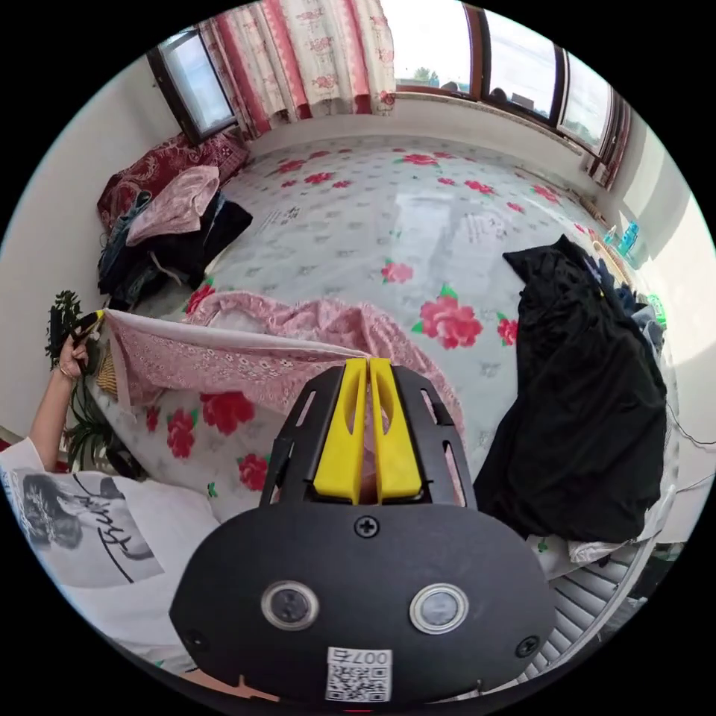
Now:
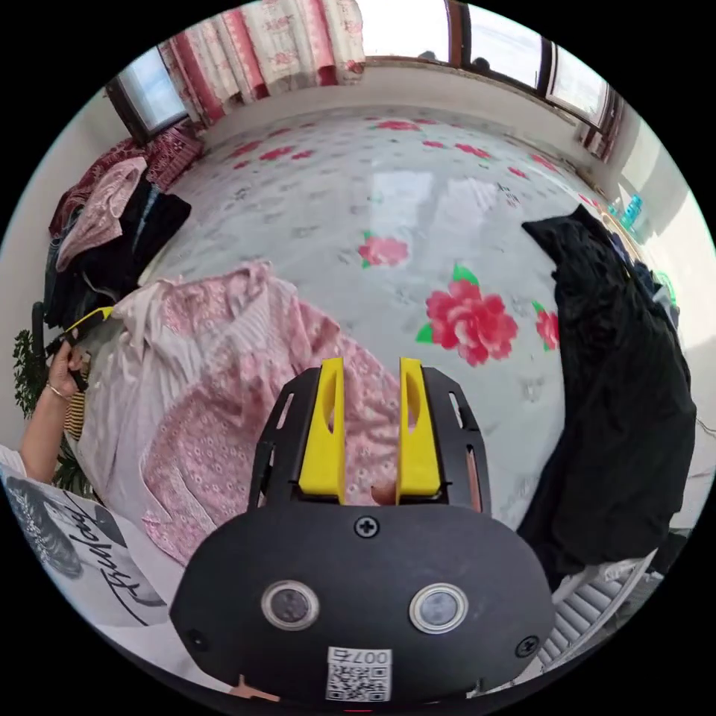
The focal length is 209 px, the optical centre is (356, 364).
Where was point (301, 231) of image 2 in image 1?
[343, 253]
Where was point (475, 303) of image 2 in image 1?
[453, 311]
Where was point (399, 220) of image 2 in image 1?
[410, 251]
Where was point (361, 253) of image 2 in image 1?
[383, 273]
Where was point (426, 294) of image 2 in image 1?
[421, 303]
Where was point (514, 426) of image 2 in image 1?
[473, 389]
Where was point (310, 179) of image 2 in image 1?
[349, 210]
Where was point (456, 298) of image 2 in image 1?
[440, 307]
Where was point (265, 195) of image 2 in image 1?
[314, 218]
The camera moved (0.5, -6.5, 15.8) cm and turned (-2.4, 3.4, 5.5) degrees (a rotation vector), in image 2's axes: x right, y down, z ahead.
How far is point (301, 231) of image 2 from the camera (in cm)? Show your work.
Match in image 1: (343, 253)
Lens distortion: too large to triangulate
Depth ≈ 31.4 cm
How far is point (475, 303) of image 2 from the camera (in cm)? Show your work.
Match in image 1: (453, 311)
Lens distortion: too large to triangulate
Depth ≈ 25.0 cm
